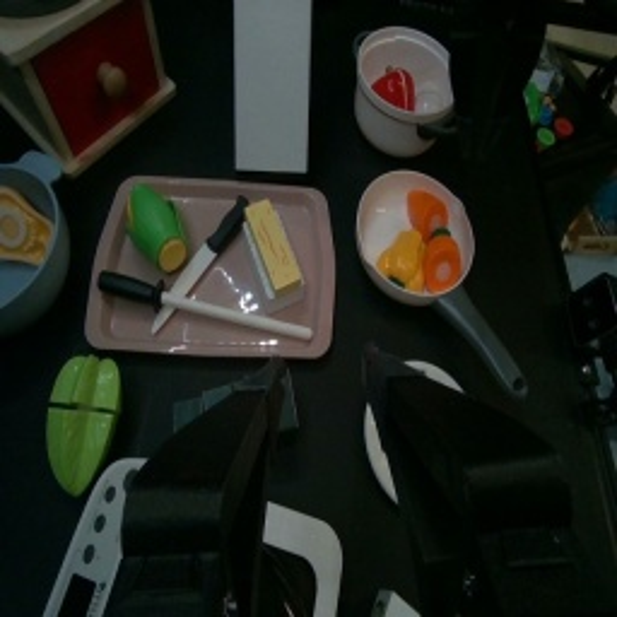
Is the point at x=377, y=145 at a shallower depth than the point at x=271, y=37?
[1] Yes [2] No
2

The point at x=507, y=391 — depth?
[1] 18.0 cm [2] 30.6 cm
2

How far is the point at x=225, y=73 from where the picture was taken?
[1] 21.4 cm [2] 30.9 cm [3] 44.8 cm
3

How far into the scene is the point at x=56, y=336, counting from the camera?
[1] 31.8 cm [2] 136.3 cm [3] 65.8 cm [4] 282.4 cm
1

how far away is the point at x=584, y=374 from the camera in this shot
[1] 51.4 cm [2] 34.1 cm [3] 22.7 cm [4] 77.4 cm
2

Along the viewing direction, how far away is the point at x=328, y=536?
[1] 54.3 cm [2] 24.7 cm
2

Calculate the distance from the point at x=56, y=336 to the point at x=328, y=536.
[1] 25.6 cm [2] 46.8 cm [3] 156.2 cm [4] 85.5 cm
1

